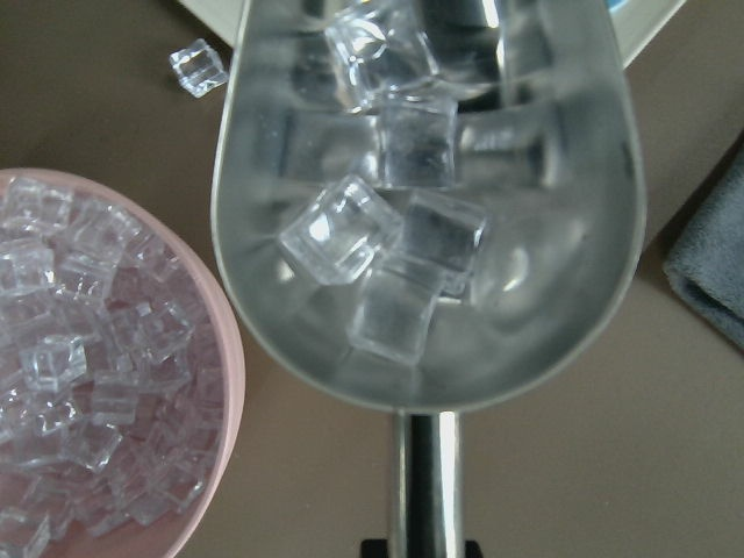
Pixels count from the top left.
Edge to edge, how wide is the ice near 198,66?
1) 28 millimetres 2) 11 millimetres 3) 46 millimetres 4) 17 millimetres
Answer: 1
